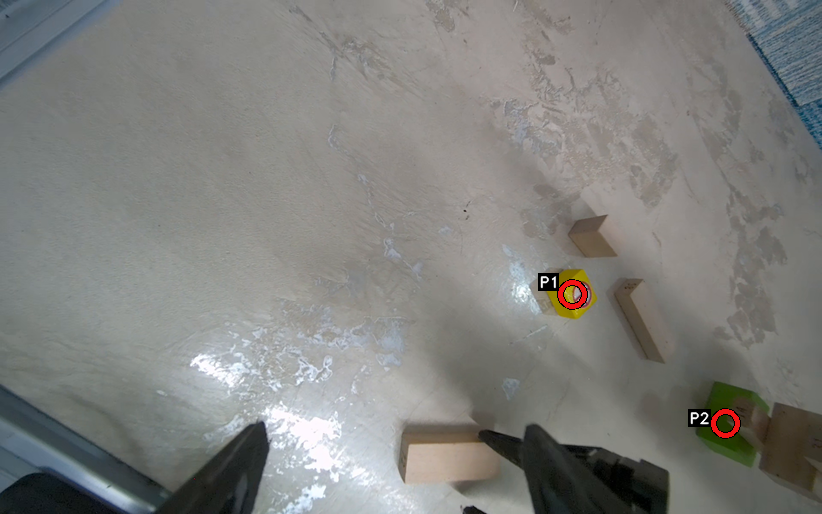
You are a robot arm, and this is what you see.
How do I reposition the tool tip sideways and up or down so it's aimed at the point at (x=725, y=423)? Right 33.0 centimetres, then down 18.7 centimetres
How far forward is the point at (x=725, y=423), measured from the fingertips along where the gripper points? 11.8 centimetres
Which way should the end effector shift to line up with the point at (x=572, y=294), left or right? Right
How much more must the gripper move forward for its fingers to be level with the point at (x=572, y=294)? 13.5 centimetres
